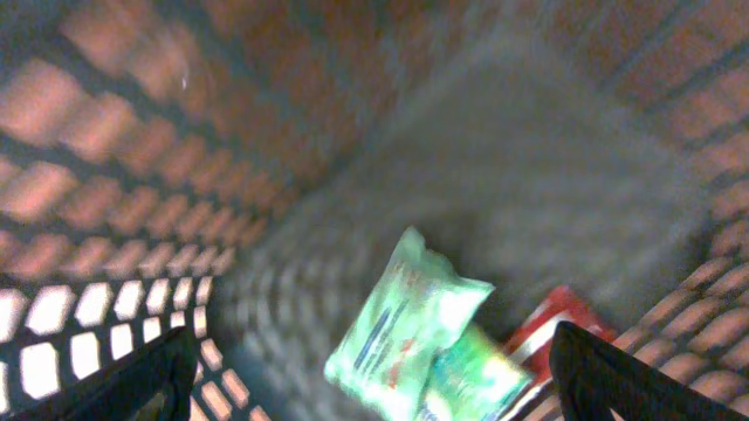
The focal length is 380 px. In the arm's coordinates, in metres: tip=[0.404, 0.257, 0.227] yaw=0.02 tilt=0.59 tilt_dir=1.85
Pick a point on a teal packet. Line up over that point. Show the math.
Teal packet: pixel (423, 303)
Spot straight below the gripper: (416, 286)
Gap right in the picture ≈ 0.005 m
Gap up in the picture ≈ -0.012 m
Picture right, in the arm's axes = (cos(yaw), sin(yaw)) = (cos(0.02), sin(0.02)) = (1.000, 0.020)
Picture up, in the arm's axes = (-sin(yaw), cos(yaw)) = (-0.020, 1.000)
Move = gap right * picture right + gap up * picture up = 0.005 * (1.000, 0.020) + (-0.012) * (-0.020, 1.000) = (0.005, -0.012) m
Target = tip + move = (0.404, 0.257) + (0.005, -0.012) = (0.409, 0.245) m
Length of the move = sqrt(0.005^2 + (-0.012)^2) = 0.013 m
Lined up before moving (within 0.02 m)? 0.013 < 0.02, so yes
